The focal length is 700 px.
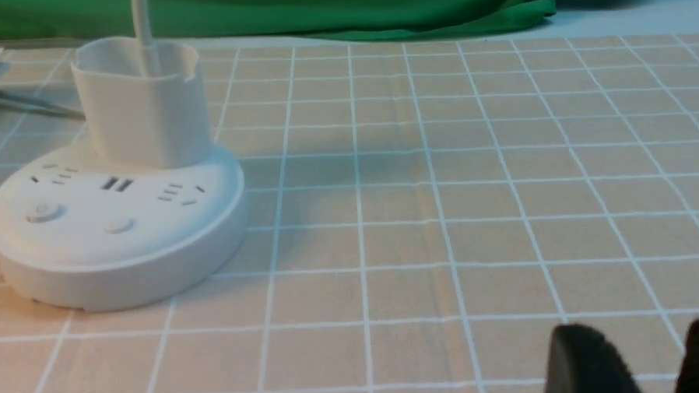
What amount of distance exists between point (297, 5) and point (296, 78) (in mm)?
99

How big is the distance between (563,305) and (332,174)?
0.167m

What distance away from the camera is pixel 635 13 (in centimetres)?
65.0

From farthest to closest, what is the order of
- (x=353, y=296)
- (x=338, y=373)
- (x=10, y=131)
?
1. (x=10, y=131)
2. (x=353, y=296)
3. (x=338, y=373)

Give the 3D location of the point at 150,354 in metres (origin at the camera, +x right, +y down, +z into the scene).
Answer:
(-0.091, 0.072, 0.329)

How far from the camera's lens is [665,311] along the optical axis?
0.346 metres

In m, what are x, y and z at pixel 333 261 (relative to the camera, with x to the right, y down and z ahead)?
(-0.009, 0.035, 0.379)

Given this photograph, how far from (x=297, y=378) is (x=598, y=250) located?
181 millimetres

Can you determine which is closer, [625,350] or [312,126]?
[625,350]

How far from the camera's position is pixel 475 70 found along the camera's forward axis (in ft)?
1.844

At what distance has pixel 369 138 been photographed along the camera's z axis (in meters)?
0.481

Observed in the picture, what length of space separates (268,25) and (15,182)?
0.292 m

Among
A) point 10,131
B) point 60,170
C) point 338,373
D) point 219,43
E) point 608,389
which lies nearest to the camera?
point 608,389

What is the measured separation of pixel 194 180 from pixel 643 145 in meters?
0.295

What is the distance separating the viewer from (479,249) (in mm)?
386

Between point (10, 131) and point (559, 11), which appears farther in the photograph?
point (559, 11)

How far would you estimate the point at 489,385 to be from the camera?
1.023 ft

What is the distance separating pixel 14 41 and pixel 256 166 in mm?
283

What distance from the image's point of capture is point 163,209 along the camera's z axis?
14.24 inches

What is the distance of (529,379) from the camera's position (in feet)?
1.032

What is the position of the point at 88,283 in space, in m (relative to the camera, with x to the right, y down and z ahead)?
(-0.121, 0.041, 0.337)

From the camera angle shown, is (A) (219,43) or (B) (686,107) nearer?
(B) (686,107)

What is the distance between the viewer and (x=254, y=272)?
373 millimetres
